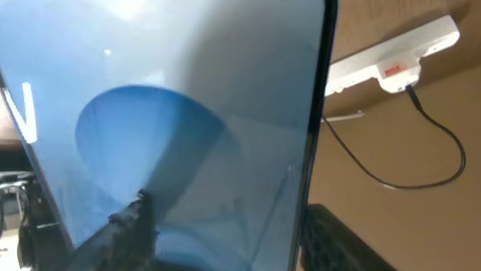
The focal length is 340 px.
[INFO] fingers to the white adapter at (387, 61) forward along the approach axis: 13 inches
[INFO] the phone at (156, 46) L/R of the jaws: Left
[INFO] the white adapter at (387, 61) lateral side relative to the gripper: Right
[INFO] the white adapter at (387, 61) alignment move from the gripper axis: Right by 8 inches, down by 3 inches
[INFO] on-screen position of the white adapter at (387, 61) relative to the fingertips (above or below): Above
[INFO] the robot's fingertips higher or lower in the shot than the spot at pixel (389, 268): Higher
